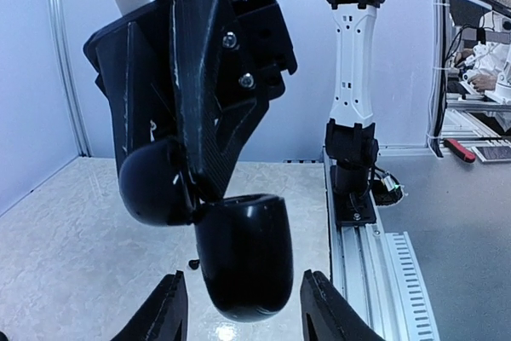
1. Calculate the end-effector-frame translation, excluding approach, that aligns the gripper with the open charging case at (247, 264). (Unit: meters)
Slide 0.001 metres to the right and 0.027 metres up.
